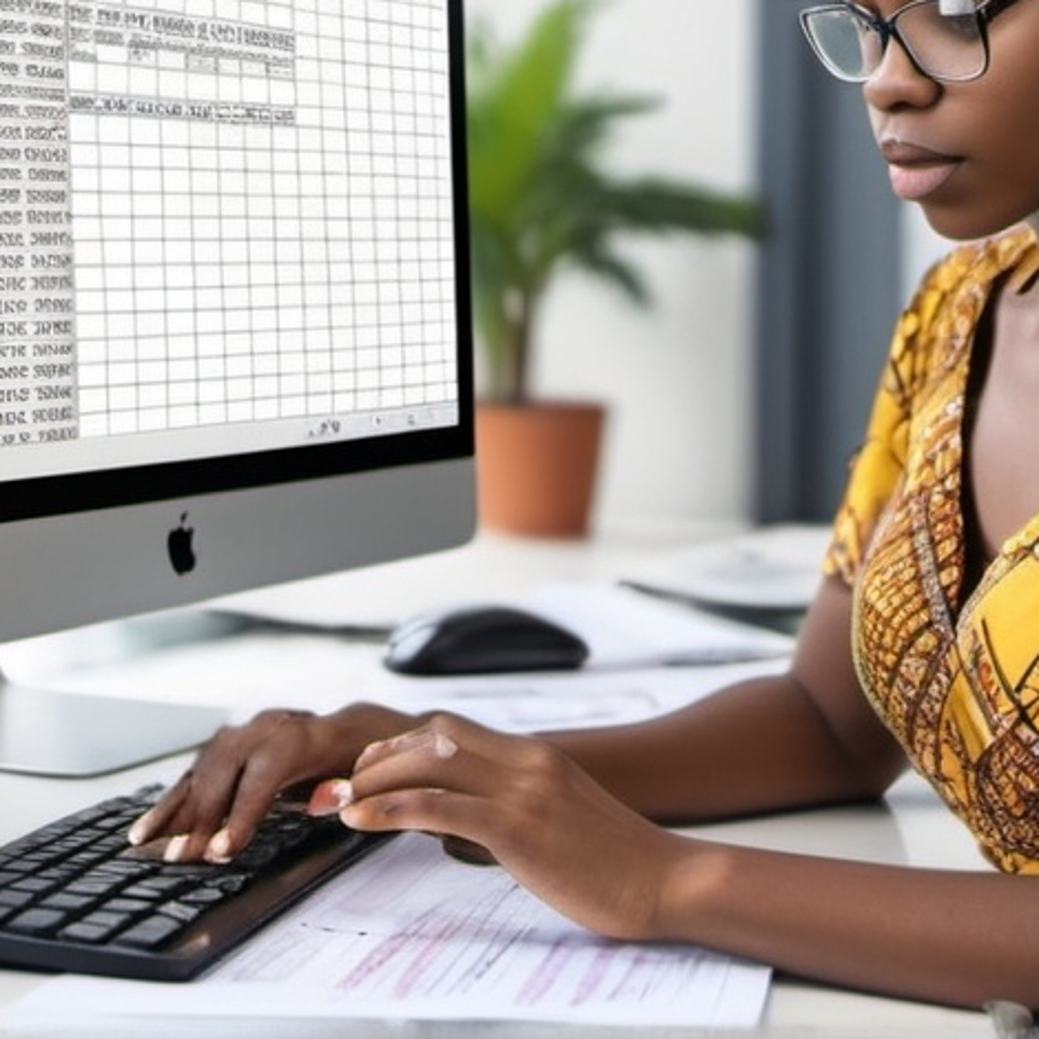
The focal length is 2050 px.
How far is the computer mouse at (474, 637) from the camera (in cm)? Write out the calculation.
Opposite edges: (385, 651), (587, 642)
Actual span ≈ 13.7 cm
Apparent span = sqrt((587 - 385)^2 + (651 - 642)^2) = 202 px
Depth = focal length * actual span / apparent span = 2050 * 13.7 / 202 = 139.0 cm
